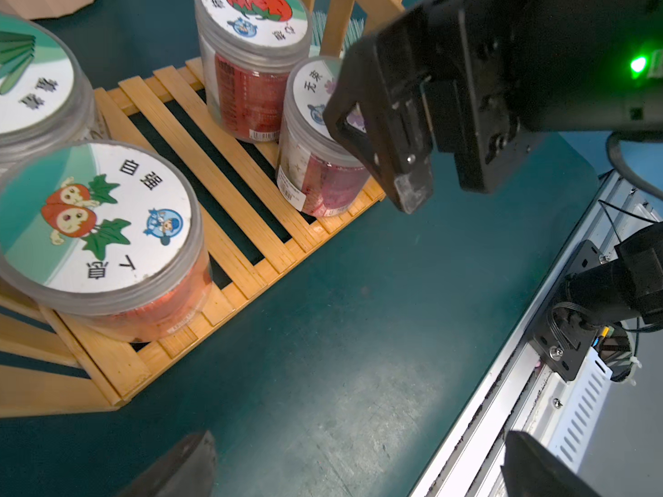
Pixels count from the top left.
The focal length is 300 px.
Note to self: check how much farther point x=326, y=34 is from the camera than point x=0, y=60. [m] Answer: 0.102 metres
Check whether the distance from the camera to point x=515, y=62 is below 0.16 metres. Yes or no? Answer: yes
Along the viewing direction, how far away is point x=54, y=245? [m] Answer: 0.142 metres
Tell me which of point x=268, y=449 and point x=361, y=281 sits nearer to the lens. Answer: point x=268, y=449
